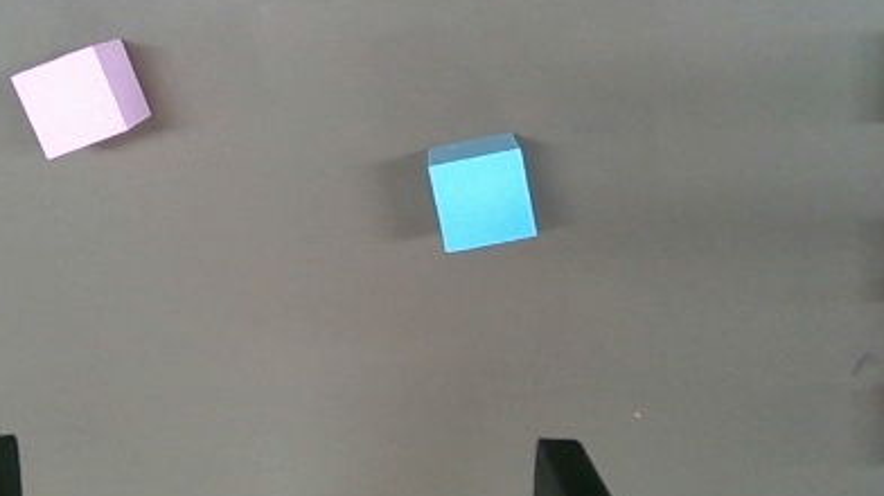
Prompt: Is the pink block at [82, 95] wider than 100 mm in width? Yes or no?
Response: no

Prompt: Which vertical direction in the frame gets the pink block at [82, 95] over to the blue cube at [476, 174]?
Response: down

Prompt: Which side of the image would the pink block at [82, 95] move toward on its way to the blue cube at [476, 174], the left or the right?
Response: right

